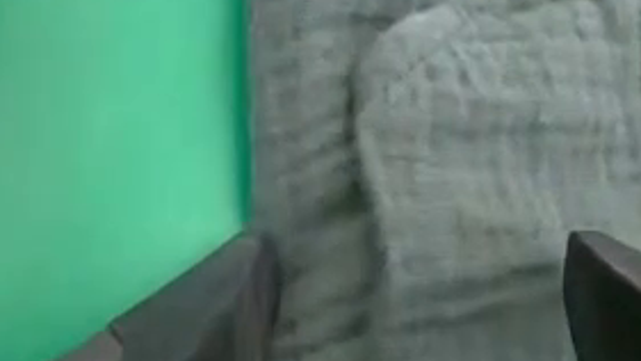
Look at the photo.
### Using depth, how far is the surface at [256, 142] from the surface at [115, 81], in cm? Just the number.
2.3

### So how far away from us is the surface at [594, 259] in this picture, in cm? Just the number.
9.5

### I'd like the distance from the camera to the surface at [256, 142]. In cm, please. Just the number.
11.3

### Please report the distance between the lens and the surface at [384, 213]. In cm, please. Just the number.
11.1

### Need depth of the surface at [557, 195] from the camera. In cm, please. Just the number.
12.1

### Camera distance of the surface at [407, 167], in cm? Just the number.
11.4

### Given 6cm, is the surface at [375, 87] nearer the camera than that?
No

